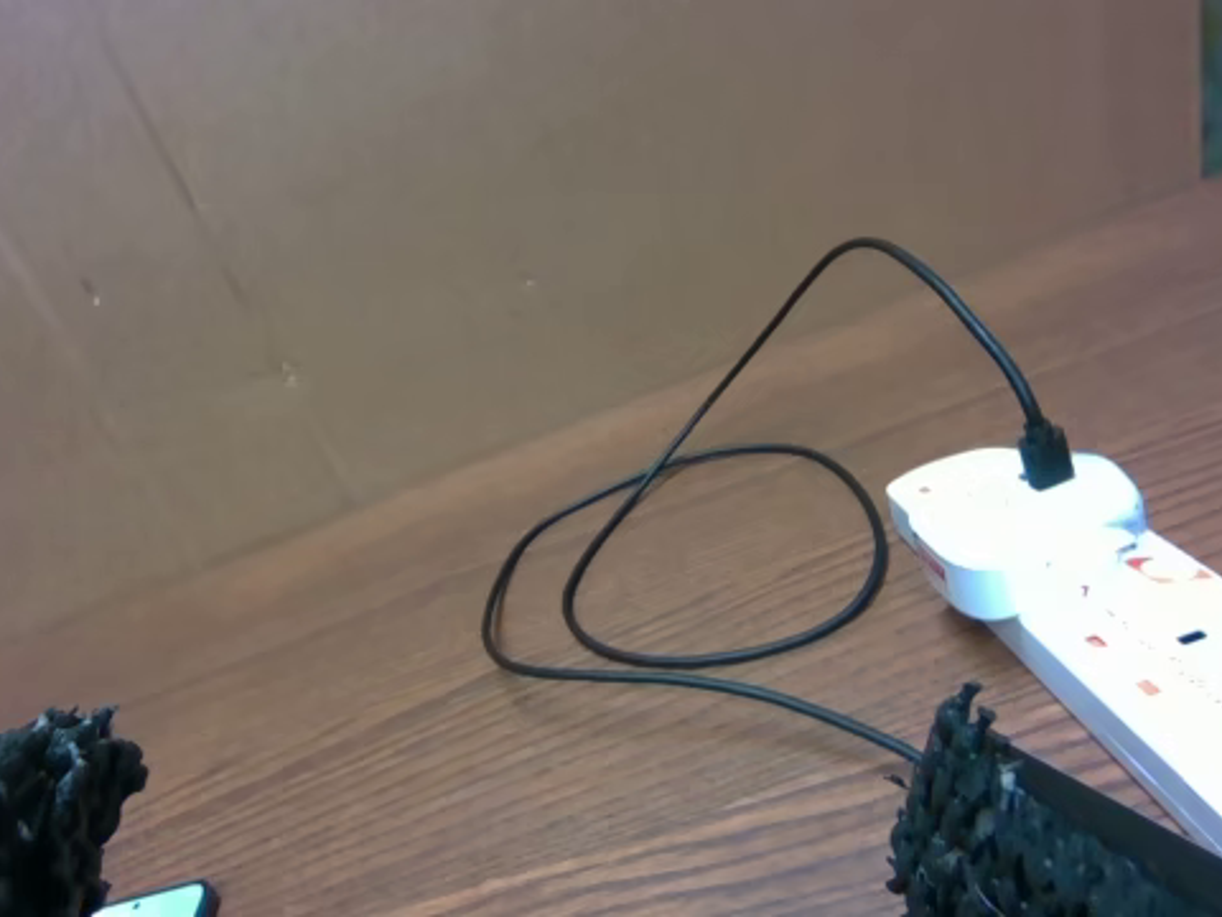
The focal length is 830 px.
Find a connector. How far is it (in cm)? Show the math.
Location: (1045, 447)
Edge pixels: (1038, 420), (1051, 485)
Span in the image = √((1051 − 1038)² + (485 − 420)²) = 66 px
Real span ≈ 2.3 cm
Distance from the camera = focal length × real span / span in the image = 830 × 2.3 / 66 = 28.9 cm
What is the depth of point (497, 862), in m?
0.312
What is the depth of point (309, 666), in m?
0.484
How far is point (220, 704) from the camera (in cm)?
48.5
